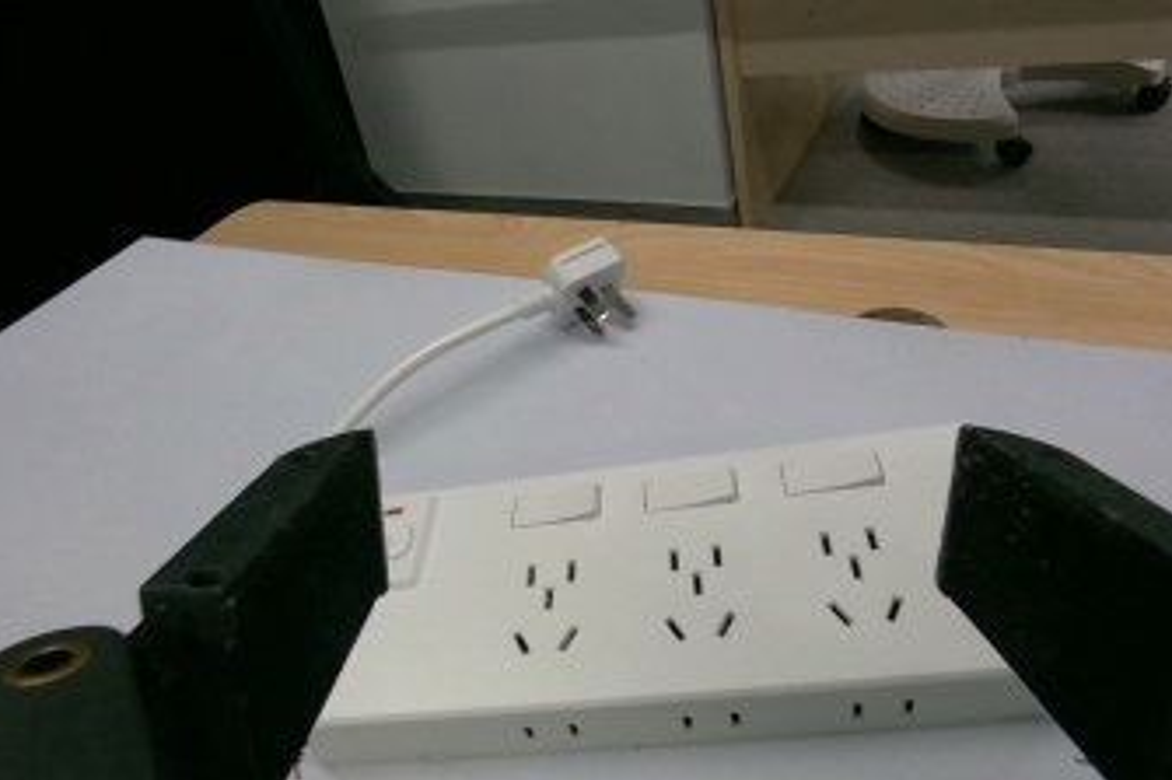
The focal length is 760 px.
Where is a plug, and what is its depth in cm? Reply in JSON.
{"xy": [586, 271], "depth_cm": 34.1}
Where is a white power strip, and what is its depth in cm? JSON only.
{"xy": [673, 603], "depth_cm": 21.4}
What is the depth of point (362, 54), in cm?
159.3
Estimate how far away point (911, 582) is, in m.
0.20
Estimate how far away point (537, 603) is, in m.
0.22
